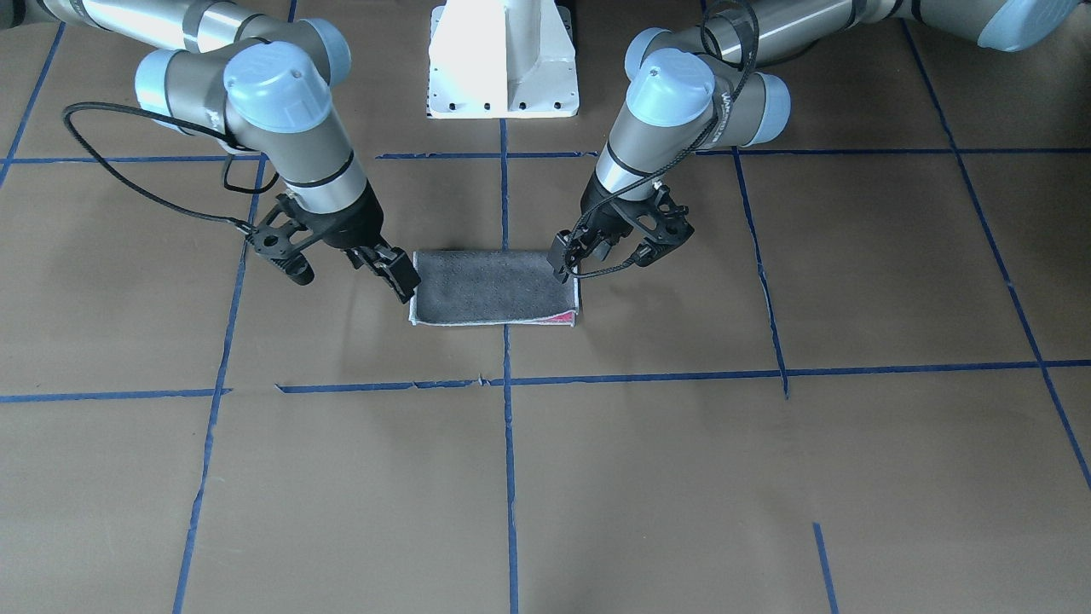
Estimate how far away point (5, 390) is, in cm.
79.7
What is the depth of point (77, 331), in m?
0.838
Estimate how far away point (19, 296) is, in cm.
85.0
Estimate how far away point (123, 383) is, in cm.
81.3
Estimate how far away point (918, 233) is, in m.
0.970
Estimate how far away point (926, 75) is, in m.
1.120
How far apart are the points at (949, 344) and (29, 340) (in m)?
1.336
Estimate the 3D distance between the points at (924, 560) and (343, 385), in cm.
80.4
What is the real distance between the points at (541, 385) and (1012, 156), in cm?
94.7
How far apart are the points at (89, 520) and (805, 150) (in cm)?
119.2
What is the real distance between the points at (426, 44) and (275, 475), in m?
0.783
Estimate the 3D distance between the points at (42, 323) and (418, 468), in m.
0.585
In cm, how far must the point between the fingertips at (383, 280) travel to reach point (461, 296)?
14.2
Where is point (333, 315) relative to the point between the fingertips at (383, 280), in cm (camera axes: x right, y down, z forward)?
-10.0, 4.7, 9.5
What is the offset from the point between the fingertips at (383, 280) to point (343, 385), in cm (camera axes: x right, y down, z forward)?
-7.2, 14.3, 5.3
